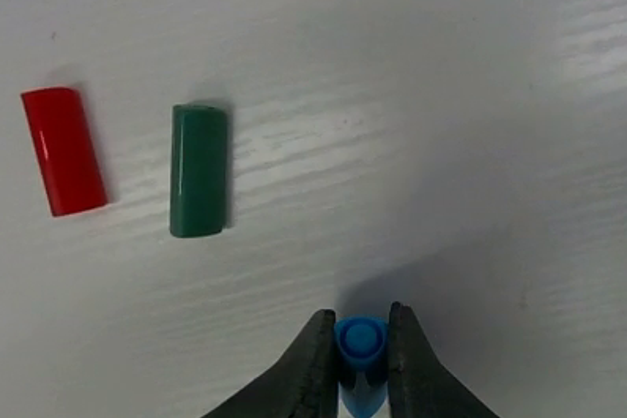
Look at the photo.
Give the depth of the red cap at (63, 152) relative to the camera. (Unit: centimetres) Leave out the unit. 15
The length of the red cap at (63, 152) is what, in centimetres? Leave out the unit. 3
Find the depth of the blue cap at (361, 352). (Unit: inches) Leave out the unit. 5
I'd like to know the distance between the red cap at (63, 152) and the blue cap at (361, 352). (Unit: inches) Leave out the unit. 3
